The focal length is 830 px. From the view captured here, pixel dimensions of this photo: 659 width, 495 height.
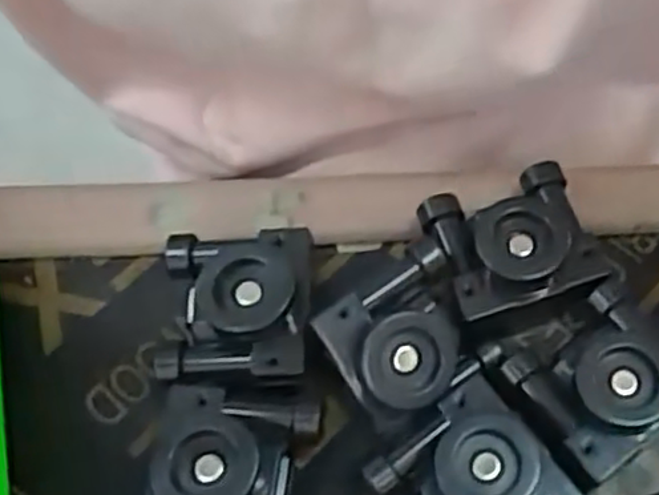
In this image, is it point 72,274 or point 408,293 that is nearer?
point 408,293

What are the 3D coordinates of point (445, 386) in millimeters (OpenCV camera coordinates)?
(38, 45, 262)

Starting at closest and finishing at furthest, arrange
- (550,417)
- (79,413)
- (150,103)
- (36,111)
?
(550,417) < (79,413) < (150,103) < (36,111)

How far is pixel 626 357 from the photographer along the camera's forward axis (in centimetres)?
25.4

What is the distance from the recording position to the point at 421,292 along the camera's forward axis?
0.909ft

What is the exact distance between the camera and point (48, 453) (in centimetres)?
30.0

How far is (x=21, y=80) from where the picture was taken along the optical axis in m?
0.628

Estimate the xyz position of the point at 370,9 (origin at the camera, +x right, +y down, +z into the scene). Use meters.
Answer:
(0.013, -0.072, 0.261)

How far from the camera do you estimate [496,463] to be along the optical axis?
0.247 m

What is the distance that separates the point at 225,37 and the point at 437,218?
0.093 metres

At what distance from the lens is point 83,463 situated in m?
0.298

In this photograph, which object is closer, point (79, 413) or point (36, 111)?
point (79, 413)

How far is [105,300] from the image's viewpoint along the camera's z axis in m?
0.325

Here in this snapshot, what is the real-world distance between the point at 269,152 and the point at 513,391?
0.157 m

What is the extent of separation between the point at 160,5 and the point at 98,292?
111 millimetres

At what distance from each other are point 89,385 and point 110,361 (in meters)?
0.011

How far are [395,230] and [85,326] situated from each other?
0.120m

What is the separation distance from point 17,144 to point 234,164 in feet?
1.015

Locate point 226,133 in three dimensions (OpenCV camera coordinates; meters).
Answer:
(-0.042, -0.047, 0.364)

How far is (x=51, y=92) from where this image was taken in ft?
2.094

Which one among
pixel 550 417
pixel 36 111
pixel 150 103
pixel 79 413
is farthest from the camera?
pixel 36 111

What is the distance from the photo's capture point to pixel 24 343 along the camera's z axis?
12.56 inches

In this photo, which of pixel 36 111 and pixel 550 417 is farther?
pixel 36 111
